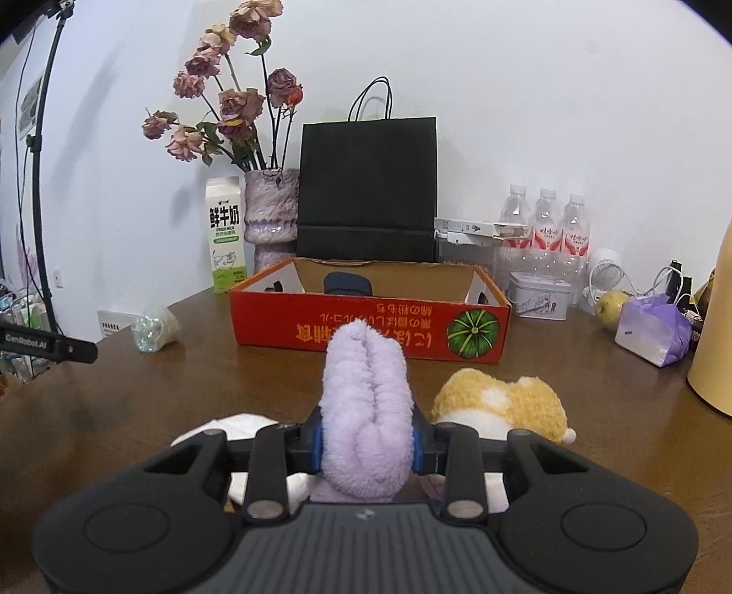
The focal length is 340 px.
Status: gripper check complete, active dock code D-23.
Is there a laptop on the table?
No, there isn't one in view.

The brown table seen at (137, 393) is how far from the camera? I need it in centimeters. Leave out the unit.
29.5

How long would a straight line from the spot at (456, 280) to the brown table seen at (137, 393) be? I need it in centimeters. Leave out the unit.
49.9

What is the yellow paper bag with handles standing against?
The bag is black, and it stands by the wall.

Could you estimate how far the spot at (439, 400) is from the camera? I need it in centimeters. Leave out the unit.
22.8

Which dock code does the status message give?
D-23

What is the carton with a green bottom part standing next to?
The carton is next to a vase of dried-looking flowers.

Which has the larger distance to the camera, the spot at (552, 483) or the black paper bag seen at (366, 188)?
black paper bag seen at (366, 188)

